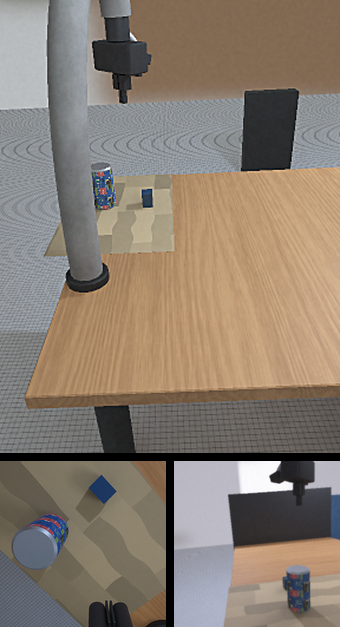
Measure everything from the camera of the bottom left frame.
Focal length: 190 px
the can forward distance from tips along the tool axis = 17.7cm
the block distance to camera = 32.5cm
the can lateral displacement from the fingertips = Left 7.8cm
